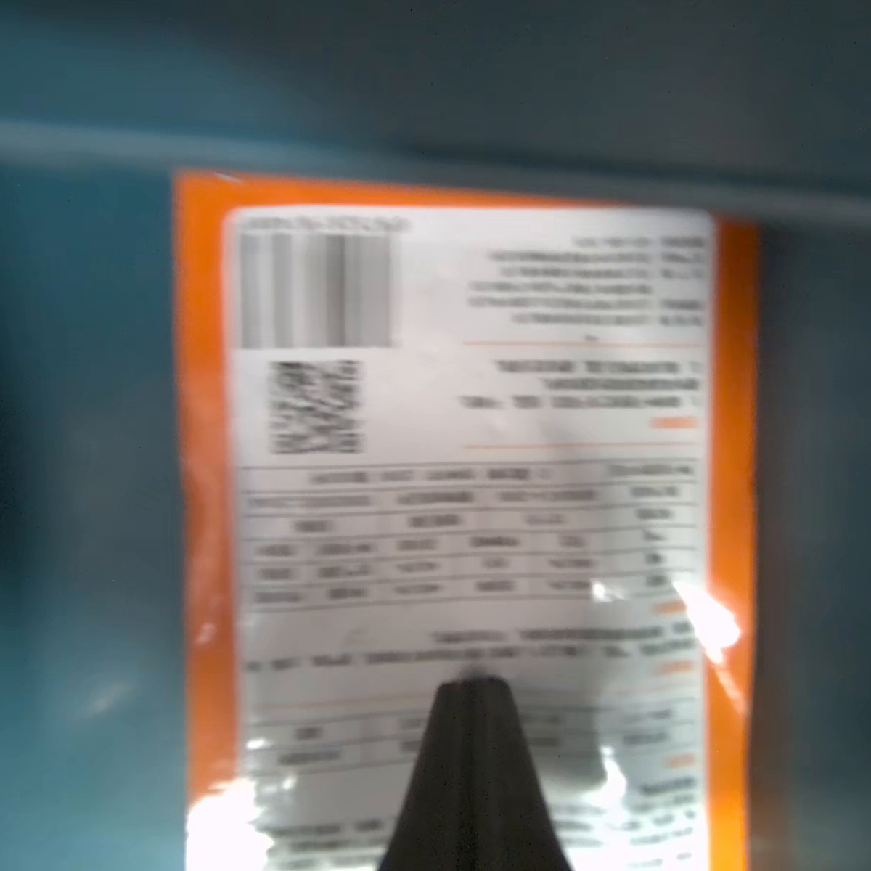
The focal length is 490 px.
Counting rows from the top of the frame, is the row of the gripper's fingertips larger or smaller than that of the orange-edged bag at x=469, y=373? larger
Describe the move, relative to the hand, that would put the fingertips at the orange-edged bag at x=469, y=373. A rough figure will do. right by 0 centimeters; up by 6 centimeters; forward by 2 centimeters
